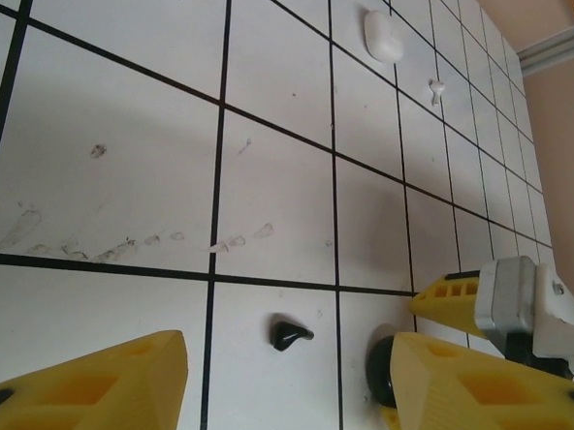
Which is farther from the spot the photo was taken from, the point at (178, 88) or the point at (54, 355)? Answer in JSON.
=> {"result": "point at (178, 88)"}
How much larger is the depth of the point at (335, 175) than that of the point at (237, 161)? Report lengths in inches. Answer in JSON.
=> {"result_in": 2.4}
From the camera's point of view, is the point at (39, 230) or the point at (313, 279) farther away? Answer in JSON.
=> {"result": "point at (313, 279)"}
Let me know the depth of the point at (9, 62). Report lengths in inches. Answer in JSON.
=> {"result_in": 5.9}
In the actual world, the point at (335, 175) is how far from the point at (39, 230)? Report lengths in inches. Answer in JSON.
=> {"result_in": 7.6}
